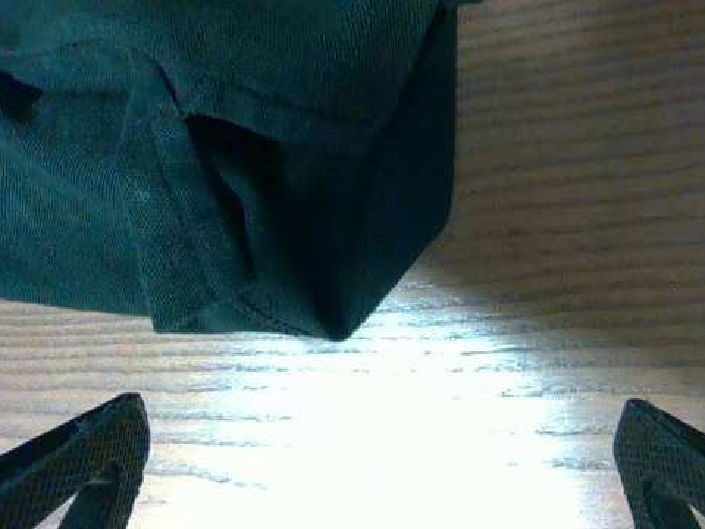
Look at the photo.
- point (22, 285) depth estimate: 0.152 m
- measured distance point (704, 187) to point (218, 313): 0.120 m
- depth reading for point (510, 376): 0.124 m
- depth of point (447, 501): 0.134 m
